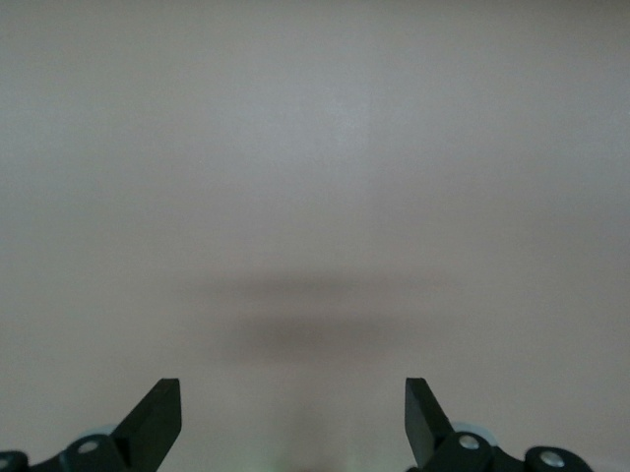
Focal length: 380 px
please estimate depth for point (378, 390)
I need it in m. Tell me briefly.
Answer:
0.670 m or so.
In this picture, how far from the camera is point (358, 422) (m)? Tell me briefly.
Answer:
Roughly 0.679 m from the viewpoint.
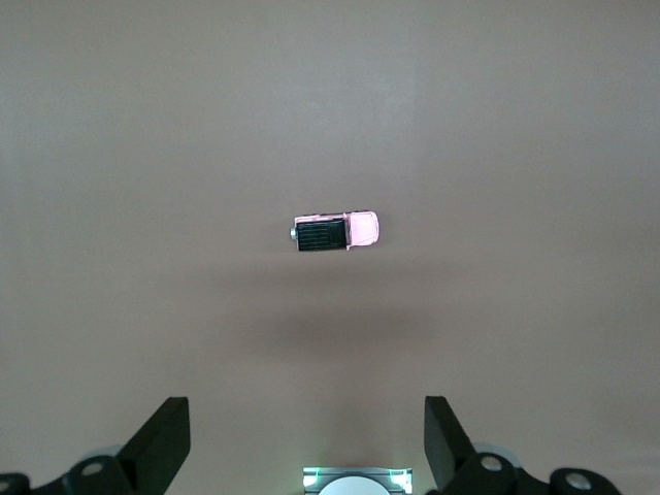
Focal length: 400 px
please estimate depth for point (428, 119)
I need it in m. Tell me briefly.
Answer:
0.592 m or so.
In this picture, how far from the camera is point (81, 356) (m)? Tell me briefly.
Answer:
Roughly 0.684 m from the viewpoint.
